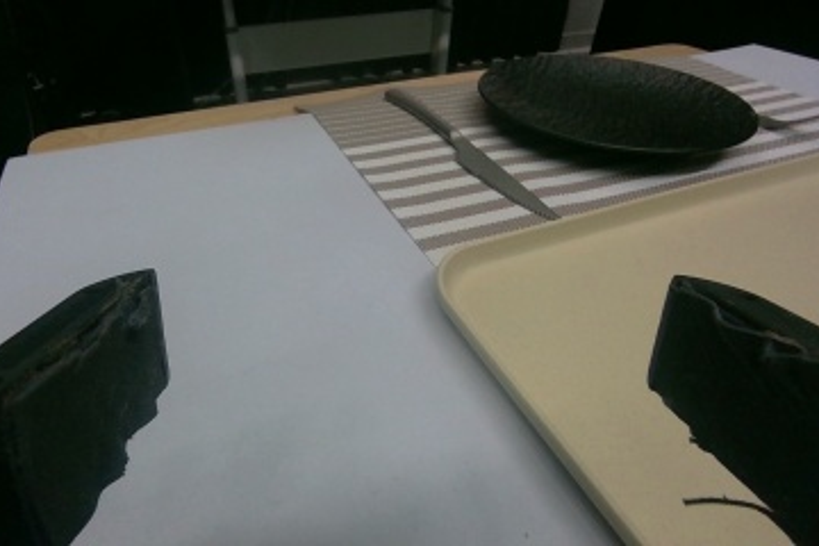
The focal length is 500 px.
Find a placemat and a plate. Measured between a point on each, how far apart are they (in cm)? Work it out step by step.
Placemat: at (415, 171), depth ≈ 34.6 cm
Plate: at (617, 103), depth ≈ 42.2 cm
Offset across the image ≈ 19.8 cm
Depth offset = 42.2 − 34.6 = 7.6 cm
Total distance = √(offset across the image² + depth offset²) = √(19.8² + 7.6²) = 21.2 cm
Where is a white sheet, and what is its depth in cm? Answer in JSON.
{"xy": [224, 299], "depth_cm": 24.4}
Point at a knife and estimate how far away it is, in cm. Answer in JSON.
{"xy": [472, 153], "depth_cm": 36.0}
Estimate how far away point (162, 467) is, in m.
0.18
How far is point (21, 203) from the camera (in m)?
0.31
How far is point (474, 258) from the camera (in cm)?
25.4
